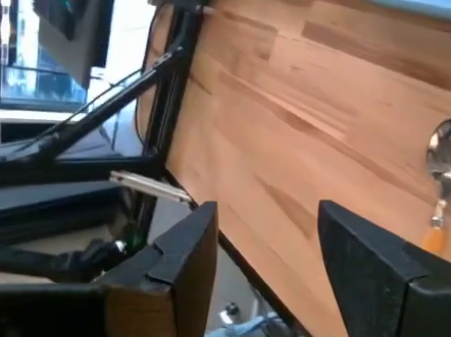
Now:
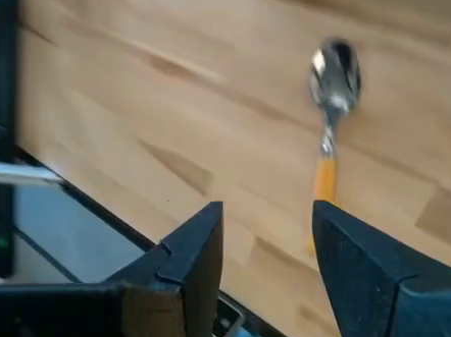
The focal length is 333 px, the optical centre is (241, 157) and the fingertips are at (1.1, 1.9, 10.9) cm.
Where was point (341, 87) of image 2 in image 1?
out of view
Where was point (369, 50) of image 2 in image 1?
out of view
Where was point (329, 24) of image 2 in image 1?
out of view
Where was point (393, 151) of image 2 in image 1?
out of view
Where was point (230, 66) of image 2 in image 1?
[351, 128]
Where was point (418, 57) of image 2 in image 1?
out of view
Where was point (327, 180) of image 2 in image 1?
[433, 246]
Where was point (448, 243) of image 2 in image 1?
out of view
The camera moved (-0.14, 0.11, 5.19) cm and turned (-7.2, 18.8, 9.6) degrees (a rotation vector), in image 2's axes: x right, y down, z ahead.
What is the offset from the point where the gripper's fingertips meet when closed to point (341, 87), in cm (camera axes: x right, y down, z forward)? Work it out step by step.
Match in image 1: out of view, so can't triangulate
Depth by eye ≈ 26.9 cm
Right of the camera = (x - centre x) × depth / focal length = (341 - 241) × 26.9 / 333 = 8.1 cm
Down from the camera = (y - centre y) × depth / focal length = (87 - 157) × 26.9 / 333 = -5.7 cm
From the fingertips = (right, down, depth) - fingertips = (8.1, -5.7, 26.9) - (1.1, 1.9, 10.9) = (7.0, -7.6, 16.0) cm
Would the fingertips close on that exact spot? no
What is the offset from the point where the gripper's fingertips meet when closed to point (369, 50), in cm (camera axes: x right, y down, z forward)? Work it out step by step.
Match in image 1: out of view, so can't triangulate
Depth by eye ≈ 25.8 cm
Right of the camera = (x - centre x) × depth / focal length = (369 - 241) × 25.8 / 333 = 9.9 cm
Down from the camera = (y - centre y) × depth / focal length = (50 - 157) × 25.8 / 333 = -8.3 cm
From the fingertips = (right, down, depth) - fingertips = (9.9, -8.3, 25.8) - (1.1, 1.9, 10.9) = (8.8, -10.2, 14.9) cm
Would the fingertips close on that exact spot? no
